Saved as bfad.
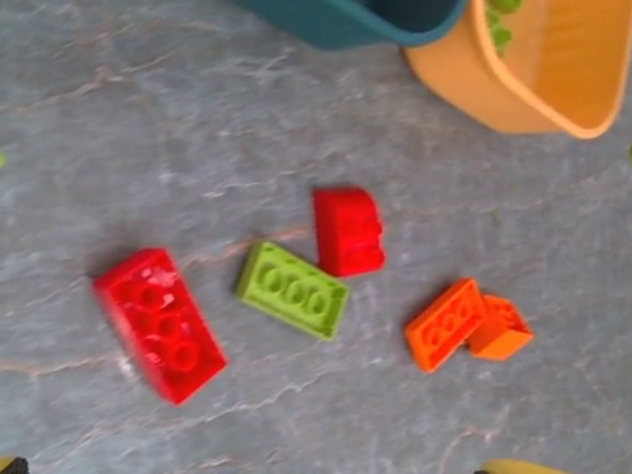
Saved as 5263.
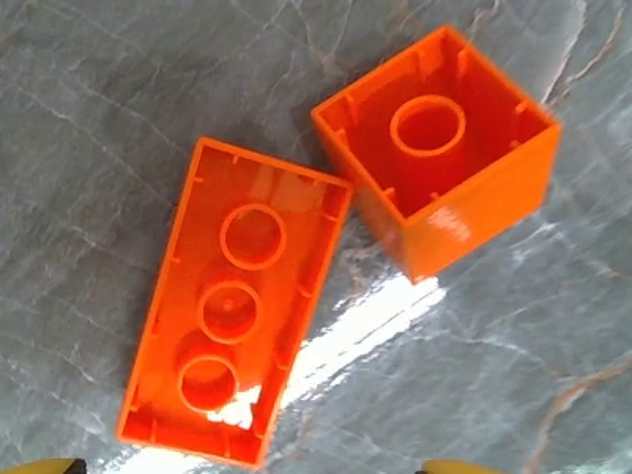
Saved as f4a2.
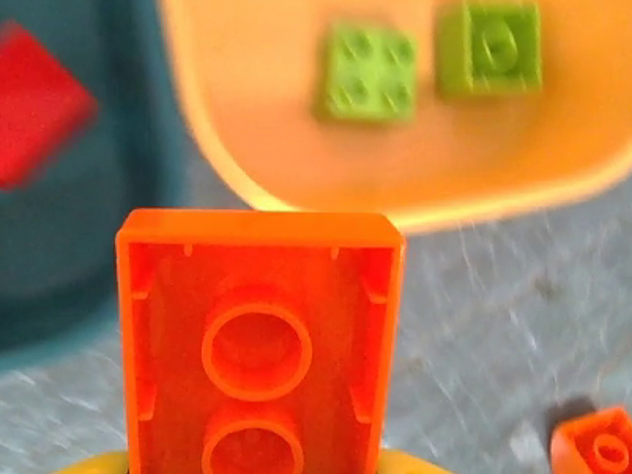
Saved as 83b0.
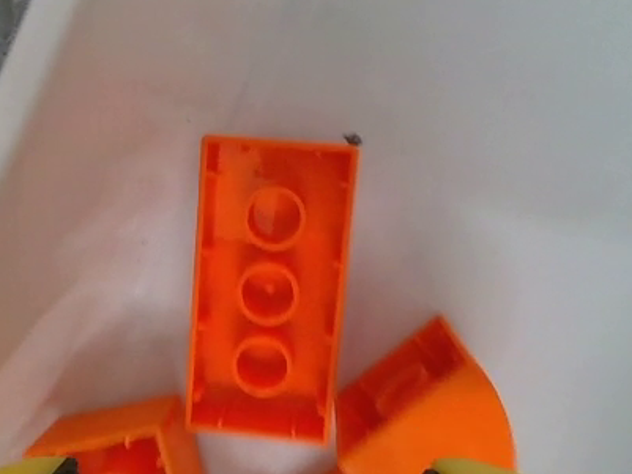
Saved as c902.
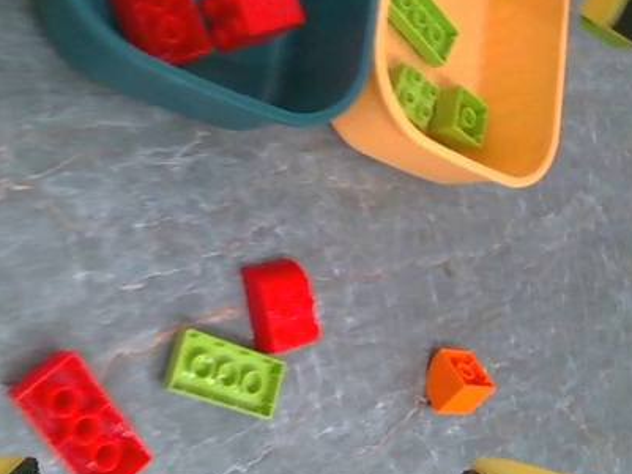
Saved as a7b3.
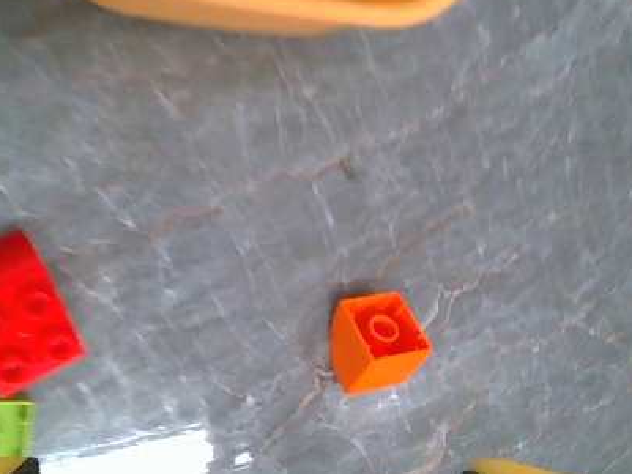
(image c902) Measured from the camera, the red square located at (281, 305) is 33.2 cm away.
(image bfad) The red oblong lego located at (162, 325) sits 26.4 cm from the camera.
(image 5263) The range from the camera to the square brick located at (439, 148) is 11.3 cm.
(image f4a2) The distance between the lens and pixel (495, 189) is 21.1 cm.
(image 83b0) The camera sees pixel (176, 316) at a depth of 14.0 cm.
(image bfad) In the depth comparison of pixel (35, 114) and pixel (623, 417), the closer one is pixel (35, 114).
